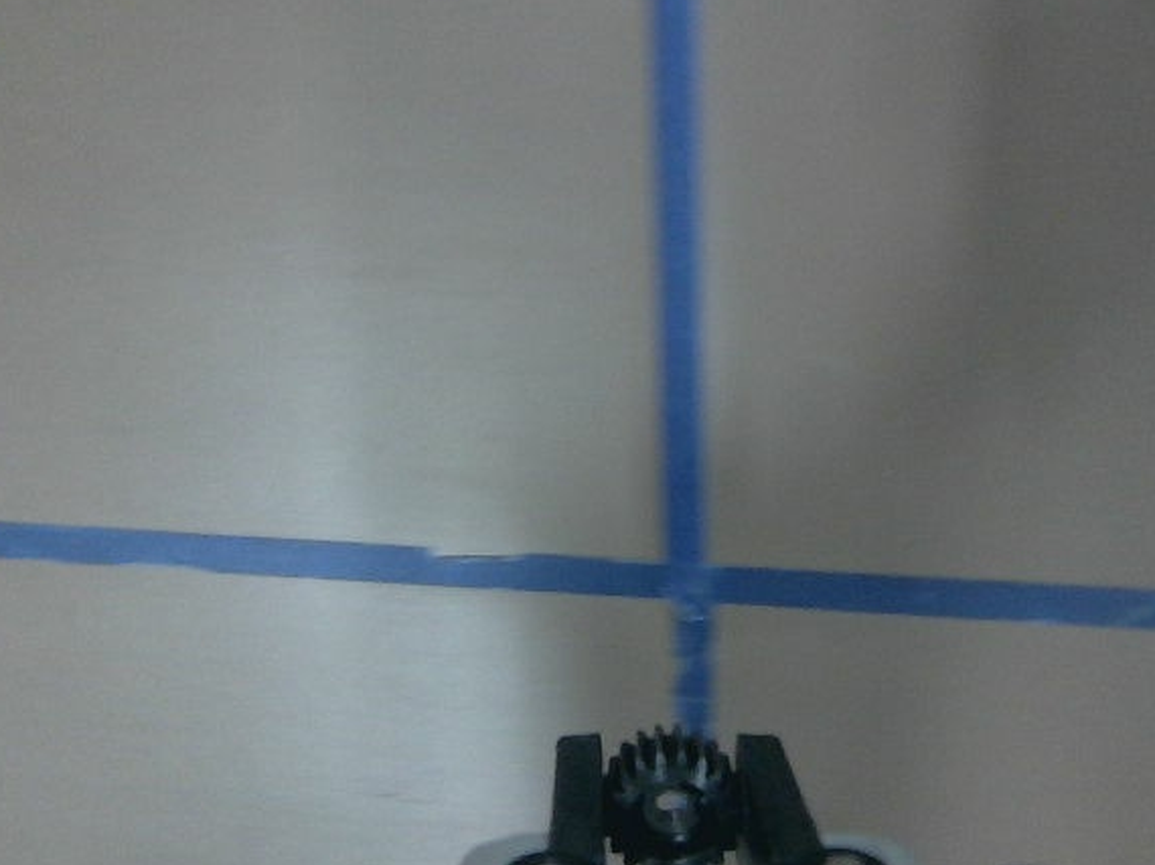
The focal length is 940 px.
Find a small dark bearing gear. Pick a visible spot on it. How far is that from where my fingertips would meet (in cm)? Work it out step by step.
Where the fingertips would meet: pixel (668, 794), depth ≈ 16.0 cm
Small dark bearing gear: pixel (667, 789), depth ≈ 13.9 cm
Forward = object depth − fingertip depth = 13.9 − 16.0 = -2.1 cm
Right of the fingertips ≈ -0.2 cm
Down from the fingertips ≈ -0.8 cm
Straight-line distance = √(forward² + right² + down²) = √((-2.1)² + (-0.2)² + (-0.8)²) = 2.3 cm
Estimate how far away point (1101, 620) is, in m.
0.22
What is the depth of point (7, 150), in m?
0.22
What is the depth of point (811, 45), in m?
0.20
